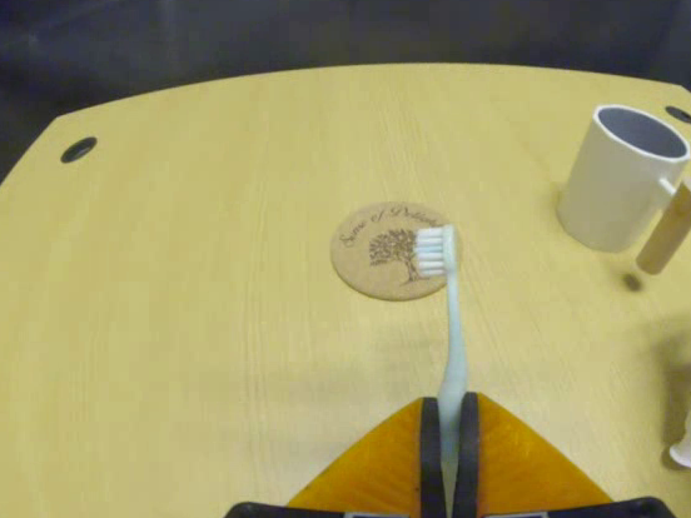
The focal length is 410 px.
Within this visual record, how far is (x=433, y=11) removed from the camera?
54.5 centimetres

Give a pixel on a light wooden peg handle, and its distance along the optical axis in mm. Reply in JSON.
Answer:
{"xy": [675, 227], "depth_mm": 198}

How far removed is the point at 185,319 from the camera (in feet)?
0.93

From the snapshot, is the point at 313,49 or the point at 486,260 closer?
the point at 486,260

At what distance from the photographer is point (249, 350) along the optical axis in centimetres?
26.2

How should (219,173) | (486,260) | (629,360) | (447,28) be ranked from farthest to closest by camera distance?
(447,28)
(219,173)
(486,260)
(629,360)

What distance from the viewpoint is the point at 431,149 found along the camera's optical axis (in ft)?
1.31

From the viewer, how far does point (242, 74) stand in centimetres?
64.1

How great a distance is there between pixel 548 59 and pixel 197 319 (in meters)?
0.75

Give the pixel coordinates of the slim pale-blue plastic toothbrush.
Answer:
[452,332]

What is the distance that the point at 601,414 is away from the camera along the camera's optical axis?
0.20m

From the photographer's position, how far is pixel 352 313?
276mm

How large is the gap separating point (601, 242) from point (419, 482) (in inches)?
11.10

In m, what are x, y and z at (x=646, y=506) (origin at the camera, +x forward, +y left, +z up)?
(0.051, -0.058, -0.063)

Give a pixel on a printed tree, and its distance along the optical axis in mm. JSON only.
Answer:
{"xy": [389, 249], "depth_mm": 307}

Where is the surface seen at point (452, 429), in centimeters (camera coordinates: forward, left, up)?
(12.5, -3.4, -6.9)

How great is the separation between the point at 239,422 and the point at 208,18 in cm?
67.7

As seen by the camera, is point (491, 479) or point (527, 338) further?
point (527, 338)

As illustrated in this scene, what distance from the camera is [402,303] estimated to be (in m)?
0.28

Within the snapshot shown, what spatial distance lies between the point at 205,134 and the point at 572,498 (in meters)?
0.51
